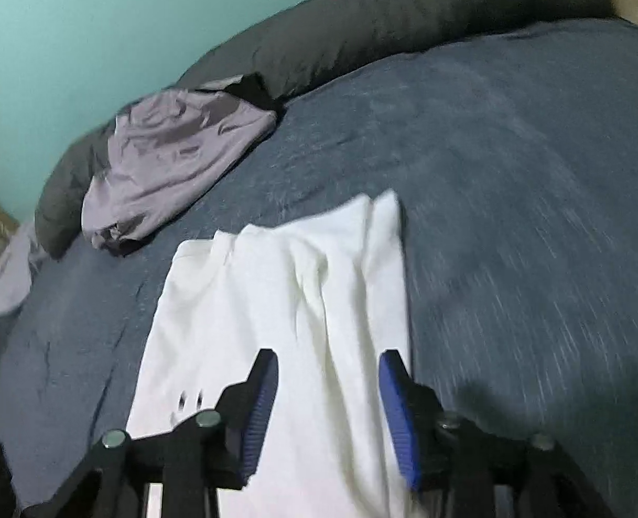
> How far is point column 320, row 327 from where the picture was taken (m)?
0.224 metres
> I need to know which is nearer the camera, point column 325, row 381 or point column 529, row 59.
point column 325, row 381
> please estimate depth for point column 569, row 220
Measure in m.
0.186 metres
> distance point column 386, row 428 and point column 529, row 59
Measure in m.
0.524 metres
> I want to know how far point column 325, row 381 is from point column 325, row 505. Measure in m.
0.081 metres
